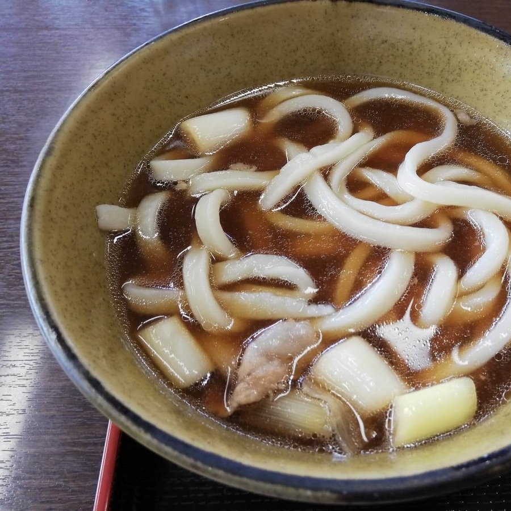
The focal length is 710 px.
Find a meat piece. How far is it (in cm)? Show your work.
Location: (271, 360)
Edges: (229, 409), (306, 321)
Size in the image = sqrt((306 - 229)**2 + (409 - 321)**2) = 117 px
Real size ~ 2.6 cm
Distance = focal length * real size / size in the image = 710 * 2.6 / 117 = 15.8 cm
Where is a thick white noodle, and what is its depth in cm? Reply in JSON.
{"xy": [433, 149], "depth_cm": 20.0}
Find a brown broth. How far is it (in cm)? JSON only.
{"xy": [343, 244], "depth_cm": 18.0}
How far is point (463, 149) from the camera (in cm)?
20.2
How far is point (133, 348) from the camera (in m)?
0.157
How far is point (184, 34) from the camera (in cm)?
18.9
